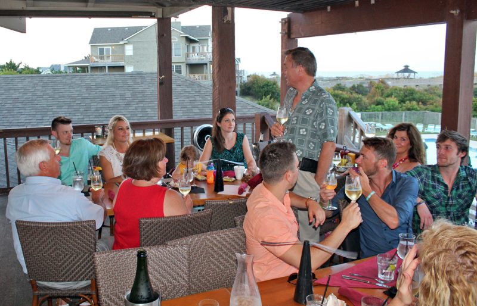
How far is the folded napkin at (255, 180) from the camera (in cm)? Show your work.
Edge pixels: (248, 185), (261, 174)
True size across the line of sight ≈ 14.4 cm
Size in the image = √((261 − 248)² + (185 − 174)²) = 17 px
Focal length ≈ 440 px
Depth = focal length × true size ÷ size in the image = 440 × 14.4 ÷ 17 = 372.7 cm
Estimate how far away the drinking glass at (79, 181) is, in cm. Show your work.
Edge pixels: (80, 171), (78, 191)
True size across the line of sight ≈ 14.8 cm
Size in the image = √((80 − 78)² + (191 − 171)²) = 20 px
Depth = focal length × true size ÷ size in the image = 440 × 14.8 ÷ 20 = 325.6 cm
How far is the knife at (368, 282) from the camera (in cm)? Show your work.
Edge pixels: (341, 275), (390, 286)
True size across the line of sight ≈ 21.3 cm
Size in the image = √((390 − 341)² + (286 − 275)²) = 50 px
Depth = focal length × true size ÷ size in the image = 440 × 21.3 ÷ 50 = 187.4 cm
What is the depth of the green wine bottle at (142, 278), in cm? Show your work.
Edge pixels: (142, 249), (141, 305)
True size across the line of sight ≈ 19.2 cm
Size in the image = √((142 − 141)² + (305 − 249)²) = 56 px
Depth = focal length × true size ÷ size in the image = 440 × 19.2 ÷ 56 = 150.9 cm
